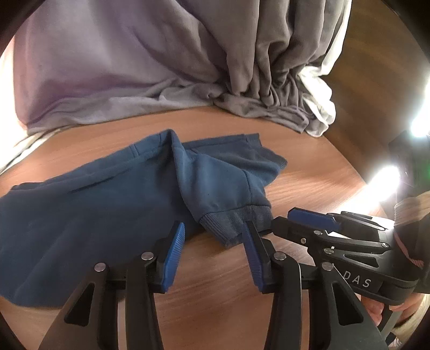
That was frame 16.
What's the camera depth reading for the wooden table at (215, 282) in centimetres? 13.7
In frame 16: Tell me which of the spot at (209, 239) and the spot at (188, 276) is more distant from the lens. spot at (209, 239)
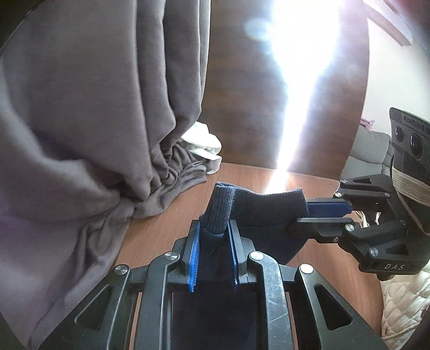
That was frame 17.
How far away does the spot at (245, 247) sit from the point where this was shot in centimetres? 8.5
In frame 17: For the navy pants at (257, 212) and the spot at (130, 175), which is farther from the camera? spot at (130, 175)
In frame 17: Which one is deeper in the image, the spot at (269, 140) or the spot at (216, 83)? spot at (269, 140)
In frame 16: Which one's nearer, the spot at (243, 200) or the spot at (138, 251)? spot at (138, 251)
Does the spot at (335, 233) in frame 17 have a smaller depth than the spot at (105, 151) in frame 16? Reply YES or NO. YES
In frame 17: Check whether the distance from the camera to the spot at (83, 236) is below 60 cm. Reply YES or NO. YES
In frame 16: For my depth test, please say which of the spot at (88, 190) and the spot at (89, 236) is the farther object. spot at (88, 190)
